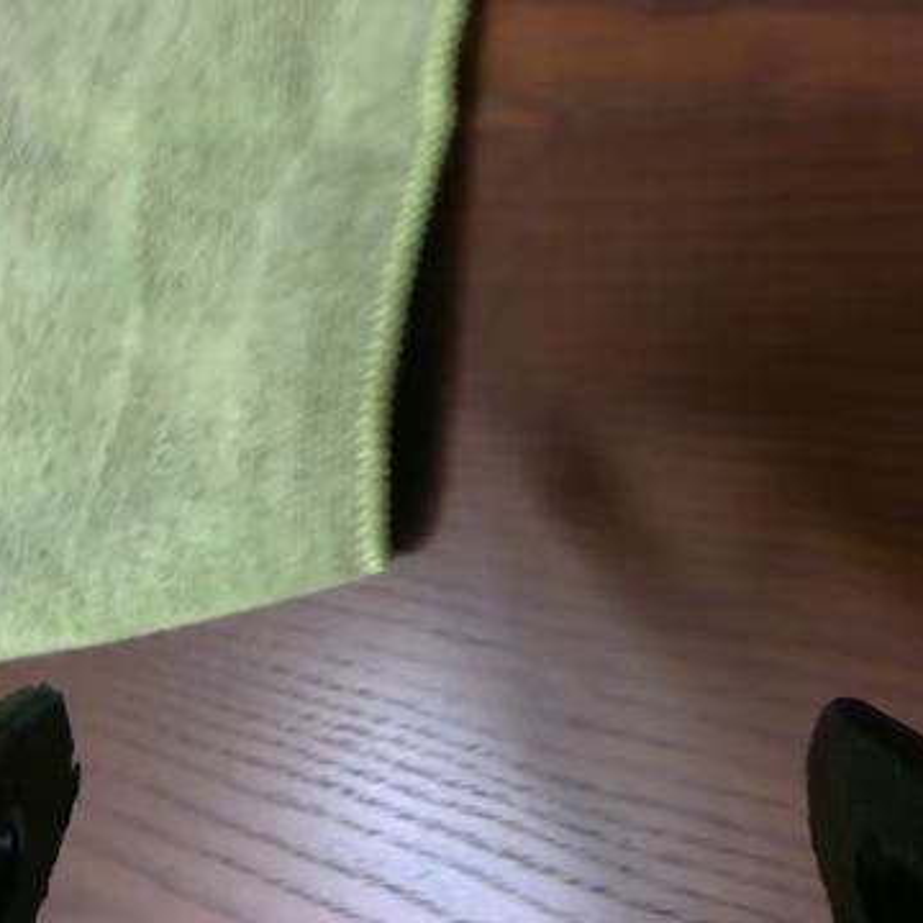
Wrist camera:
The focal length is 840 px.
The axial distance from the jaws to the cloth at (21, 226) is 13.5 cm.
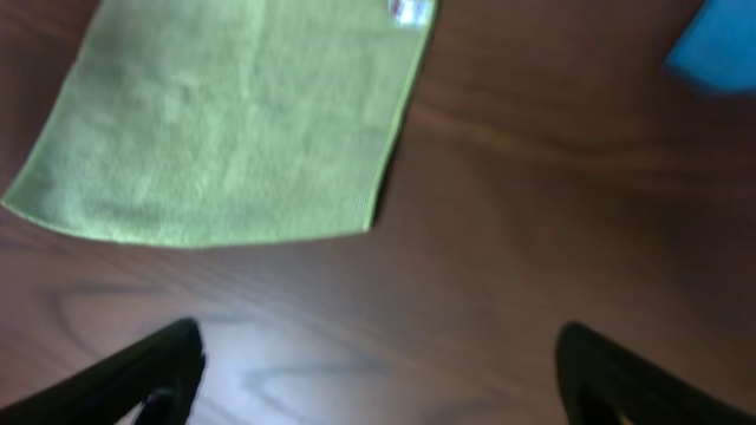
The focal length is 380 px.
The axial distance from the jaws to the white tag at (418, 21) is 28.4 cm.
